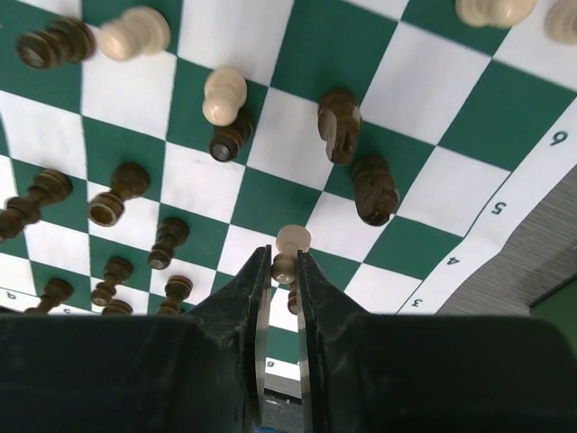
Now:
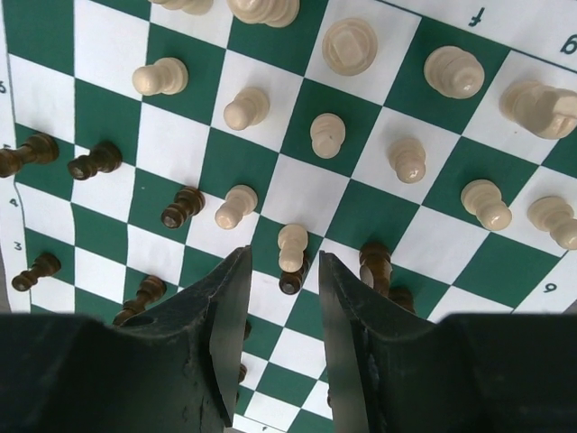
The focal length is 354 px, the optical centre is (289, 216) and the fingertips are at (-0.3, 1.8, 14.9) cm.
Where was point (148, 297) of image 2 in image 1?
[44, 195]
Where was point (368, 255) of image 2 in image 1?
[329, 103]
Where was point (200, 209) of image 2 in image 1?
[90, 52]
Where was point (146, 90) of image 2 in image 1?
out of view
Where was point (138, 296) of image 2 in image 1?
[29, 193]
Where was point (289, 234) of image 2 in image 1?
[220, 77]
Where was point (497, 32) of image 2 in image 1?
out of view
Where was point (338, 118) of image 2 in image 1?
out of view
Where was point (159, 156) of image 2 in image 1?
out of view
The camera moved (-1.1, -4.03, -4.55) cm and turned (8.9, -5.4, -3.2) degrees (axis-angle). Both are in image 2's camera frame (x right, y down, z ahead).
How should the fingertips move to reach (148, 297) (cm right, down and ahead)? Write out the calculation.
In image 1: (44, 195)
Lens distortion: small
Without the rotation = (44, 195) rotated by (-8.9, 5.4, 3.2) degrees = (90, 238)
Disparity in y = 238 − 297 = -59 px
Pixels from centre = 238 − 216 = 22 px
Depth = (focal length × move down − pixels from centre × move ahead) ÷ disparity = (354 × (-4.03) − 22 × (-4.55)) ÷ (-59) = (-1426.62 − (-100.1)) ÷ (-59) = -1326.52 ÷ (-59) = 22.5 cm
Right of the camera = (x − centre x) × depth ÷ focal length = (148 − 289) × 22.5 ÷ 354 = -9.0 cm
Down from the camera = (y − centre y) × depth ÷ focal length = (297 − 216) × 22.5 ÷ 354 = 5.1 cm
From the fingertips = (right, down, depth) − fingertips = (-9.0, 5.1, 22.5) − (-0.3, 1.8, 14.9) = (-8.7, 3.3, 7.6) cm
Would the fingertips close on that exact spot? no
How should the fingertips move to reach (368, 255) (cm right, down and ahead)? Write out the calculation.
In image 1: (329, 103)
Lens distortion: small
Without the rotation = (329, 103) rotated by (-8.9, 5.4, 3.2) degrees = (366, 163)
Disparity in y = 163 − 255 = -92 px
Pixels from centre = 163 − 216 = -53 px
Depth = (focal length × move down − pixels from centre × move ahead) ÷ disparity = (354 × (-4.03) − (-53) × (-4.55)) ÷ (-92) = (-1426.62 − 241.15) ÷ (-92) = -1667.77 ÷ (-92) = 18.1 cm
Right of the camera = (x − centre x) × depth ÷ focal length = (368 − 289) × 18.1 ÷ 354 = 4.0 cm
Down from the camera = (y − centre y) × depth ÷ focal length = (255 − 216) × 18.1 ÷ 354 = 2.0 cm
From the fingertips = (right, down, depth) − fingertips = (4.0, 2.0, 18.1) − (-0.3, 1.8, 14.9) = (4.3, 0.2, 3.2) cm
Would the fingertips close on that exact spot? no
